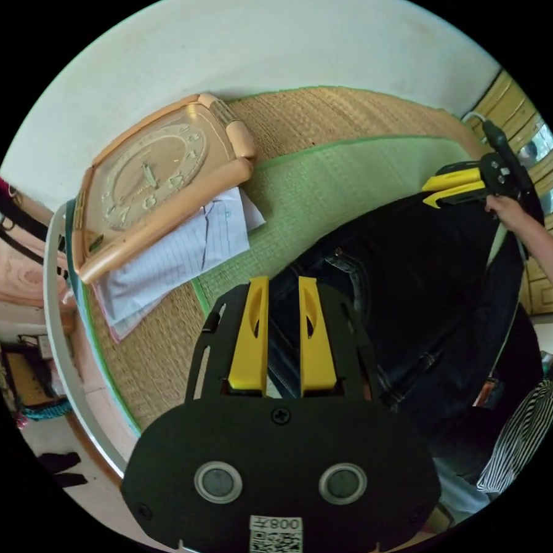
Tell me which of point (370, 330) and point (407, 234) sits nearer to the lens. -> point (370, 330)
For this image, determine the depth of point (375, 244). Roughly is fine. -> 30 cm
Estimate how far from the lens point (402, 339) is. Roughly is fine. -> 25 cm
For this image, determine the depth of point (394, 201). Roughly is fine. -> 32 cm
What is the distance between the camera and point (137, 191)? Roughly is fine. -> 28 cm
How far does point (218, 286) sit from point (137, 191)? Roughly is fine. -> 28 cm
